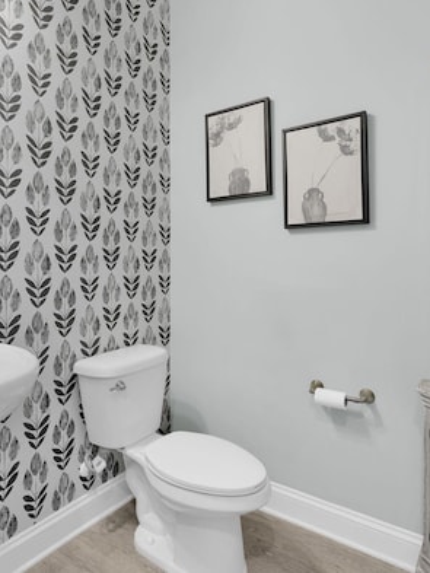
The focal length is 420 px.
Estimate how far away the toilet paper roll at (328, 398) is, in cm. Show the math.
Opposite edges: (313, 394), (346, 401)
True size ≈ 13.3 cm
Apparent size = √((346 − 313)² + (401 − 394)²) = 34 px
Distance from the camera = focal length × true size ÷ apparent size = 420 × 13.3 ÷ 34 = 164.3 cm
